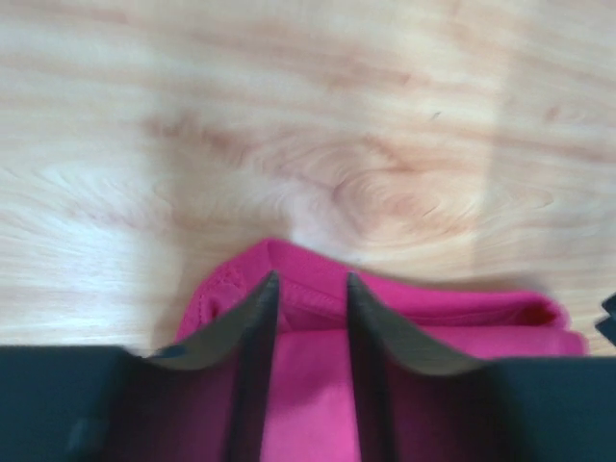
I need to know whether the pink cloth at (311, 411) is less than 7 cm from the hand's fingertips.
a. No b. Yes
b. Yes
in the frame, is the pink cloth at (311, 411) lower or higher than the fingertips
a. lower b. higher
a. lower
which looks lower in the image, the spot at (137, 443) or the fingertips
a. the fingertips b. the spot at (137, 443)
b. the spot at (137, 443)
